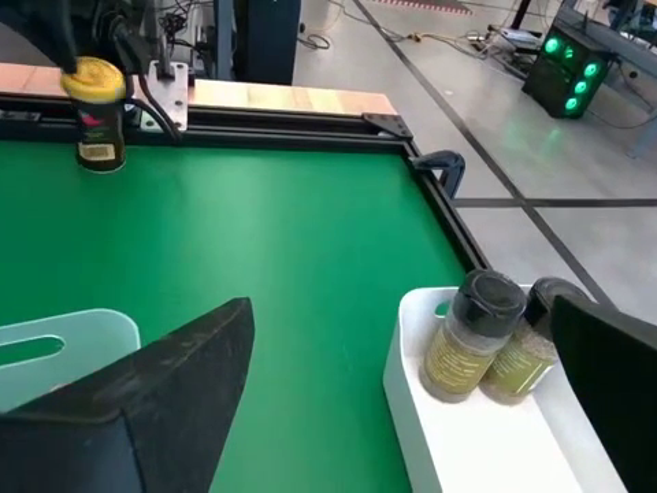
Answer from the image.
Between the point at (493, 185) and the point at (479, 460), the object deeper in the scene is the point at (493, 185).
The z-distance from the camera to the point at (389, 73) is 126.4 in.
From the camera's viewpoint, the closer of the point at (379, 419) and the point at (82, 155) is the point at (379, 419).
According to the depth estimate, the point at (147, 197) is 18.4 in from the camera.
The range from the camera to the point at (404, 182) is 22.3 in.
